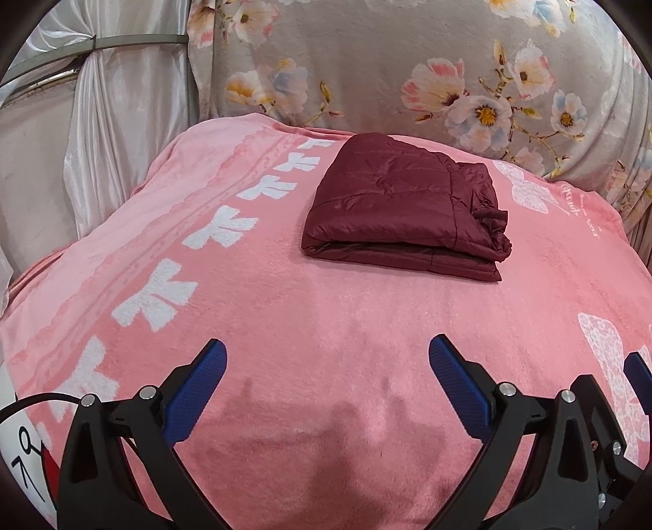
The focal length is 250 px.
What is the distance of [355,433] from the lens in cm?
15.1

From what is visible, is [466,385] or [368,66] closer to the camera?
[466,385]

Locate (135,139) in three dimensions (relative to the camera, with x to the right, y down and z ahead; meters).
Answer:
(-0.501, -0.333, 0.461)

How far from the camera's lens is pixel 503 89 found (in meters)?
0.428

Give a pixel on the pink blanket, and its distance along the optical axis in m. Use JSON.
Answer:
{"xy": [286, 326], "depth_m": 0.228}

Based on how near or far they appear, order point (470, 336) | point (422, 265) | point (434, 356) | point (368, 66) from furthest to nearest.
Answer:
1. point (368, 66)
2. point (422, 265)
3. point (470, 336)
4. point (434, 356)

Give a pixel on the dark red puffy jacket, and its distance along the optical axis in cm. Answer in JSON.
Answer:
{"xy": [401, 204], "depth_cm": 27.5}

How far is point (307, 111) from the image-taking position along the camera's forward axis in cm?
65.9

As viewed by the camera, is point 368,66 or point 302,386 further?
point 368,66

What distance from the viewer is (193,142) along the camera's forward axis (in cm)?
57.6

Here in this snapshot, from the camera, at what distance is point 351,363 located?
19.6 cm

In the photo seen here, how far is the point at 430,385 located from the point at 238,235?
318 millimetres

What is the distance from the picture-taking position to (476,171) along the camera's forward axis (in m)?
0.317

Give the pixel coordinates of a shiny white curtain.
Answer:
(122, 102)

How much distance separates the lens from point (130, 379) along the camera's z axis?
17.9 cm

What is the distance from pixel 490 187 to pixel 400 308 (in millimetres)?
225

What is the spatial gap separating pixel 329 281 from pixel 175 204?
0.400 metres

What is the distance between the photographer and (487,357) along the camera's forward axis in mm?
187

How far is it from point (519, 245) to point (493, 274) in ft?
0.452

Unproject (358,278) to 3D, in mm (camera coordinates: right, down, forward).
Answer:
(36, 14, 274)
